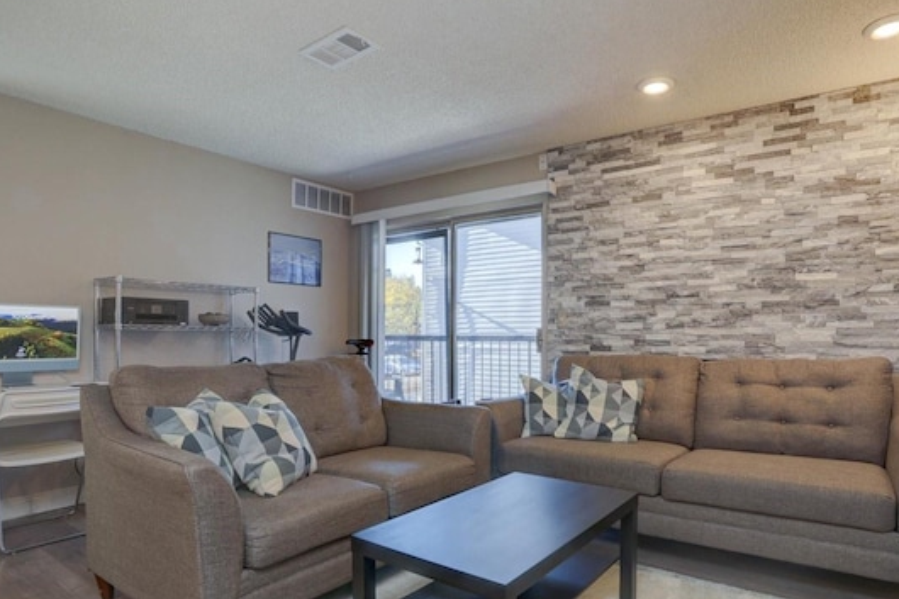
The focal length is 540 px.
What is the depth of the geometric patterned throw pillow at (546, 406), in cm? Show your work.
Endpoints: (530, 376), (530, 437)
Real size ≈ 34.1 cm
Apparent size = 437 − 376 = 61 px
Depth = focal length × real size / apparent size = 540 × 34.1 / 61 = 301.9 cm
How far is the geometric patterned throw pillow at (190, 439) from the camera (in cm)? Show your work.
Endpoints: (146, 419), (235, 475)
Real size ≈ 37.8 cm
Apparent size = √((235 − 146)² + (475 − 419)²) = 105 px
Depth = focal length × real size / apparent size = 540 × 37.8 / 105 = 194.4 cm
